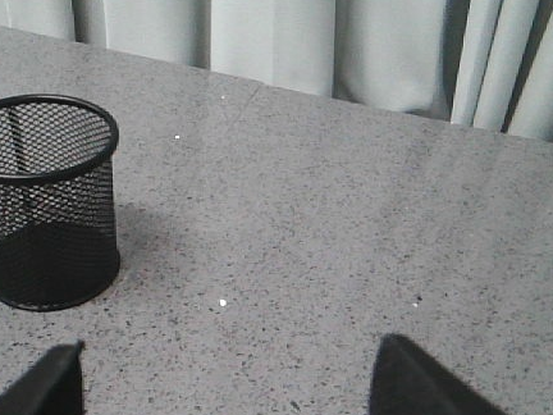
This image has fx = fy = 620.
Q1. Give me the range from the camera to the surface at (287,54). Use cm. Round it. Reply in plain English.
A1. Looks like 60 centimetres.

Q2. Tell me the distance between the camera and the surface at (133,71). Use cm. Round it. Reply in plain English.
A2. Around 62 centimetres.

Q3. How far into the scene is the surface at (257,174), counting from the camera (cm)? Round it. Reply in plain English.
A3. The camera is 50 centimetres from the surface at (257,174).

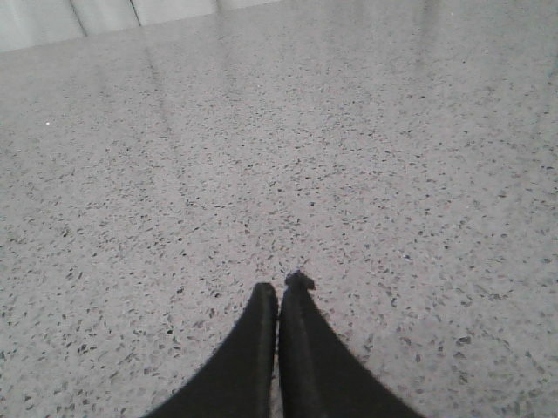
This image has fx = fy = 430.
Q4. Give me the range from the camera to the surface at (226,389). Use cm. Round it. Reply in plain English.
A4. Looks like 7 centimetres.

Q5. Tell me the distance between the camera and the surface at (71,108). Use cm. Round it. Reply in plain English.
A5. Around 37 centimetres.

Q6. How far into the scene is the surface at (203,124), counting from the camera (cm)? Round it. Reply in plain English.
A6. The camera is 31 centimetres from the surface at (203,124).

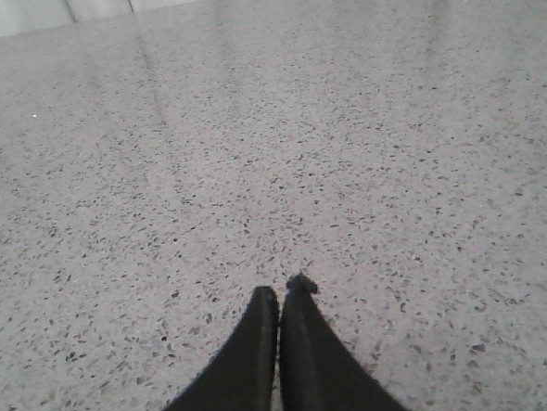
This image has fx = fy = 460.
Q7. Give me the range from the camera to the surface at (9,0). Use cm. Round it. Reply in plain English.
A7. Looks like 55 centimetres.

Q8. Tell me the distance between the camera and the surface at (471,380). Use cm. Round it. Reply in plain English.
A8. Around 14 centimetres.

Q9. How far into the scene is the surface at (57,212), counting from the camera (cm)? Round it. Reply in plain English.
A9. The camera is 24 centimetres from the surface at (57,212).

